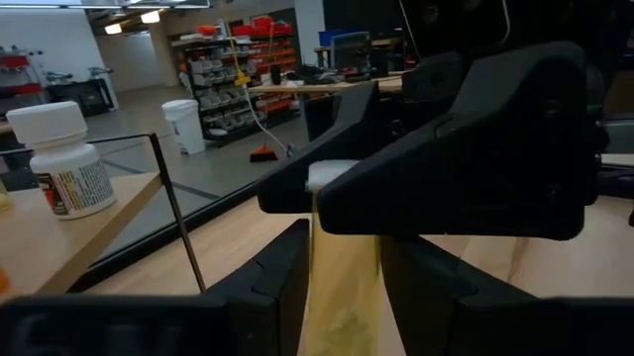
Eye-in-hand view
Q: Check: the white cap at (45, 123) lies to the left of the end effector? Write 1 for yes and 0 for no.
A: 1
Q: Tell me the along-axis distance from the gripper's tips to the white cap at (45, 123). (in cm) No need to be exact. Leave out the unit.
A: 7
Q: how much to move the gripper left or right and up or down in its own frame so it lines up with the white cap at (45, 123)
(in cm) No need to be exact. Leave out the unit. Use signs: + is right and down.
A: (-16, -3)
